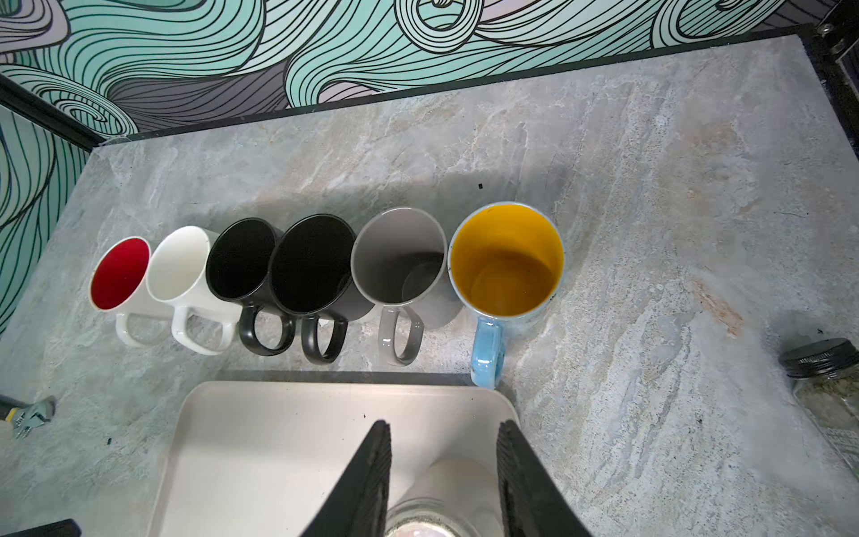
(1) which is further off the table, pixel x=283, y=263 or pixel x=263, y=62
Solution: Pixel x=283, y=263 is higher.
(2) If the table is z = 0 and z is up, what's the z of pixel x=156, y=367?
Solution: Its height is 0.0 cm.
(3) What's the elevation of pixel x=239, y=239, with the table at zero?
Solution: It's 8.3 cm up.
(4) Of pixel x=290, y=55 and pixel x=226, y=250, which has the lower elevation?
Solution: Pixel x=290, y=55 is lower.
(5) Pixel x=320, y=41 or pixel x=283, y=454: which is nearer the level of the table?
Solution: It's pixel x=283, y=454.
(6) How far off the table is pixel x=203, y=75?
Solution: It's 5.8 cm up.
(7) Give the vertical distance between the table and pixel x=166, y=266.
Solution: Its height is 7.5 cm.
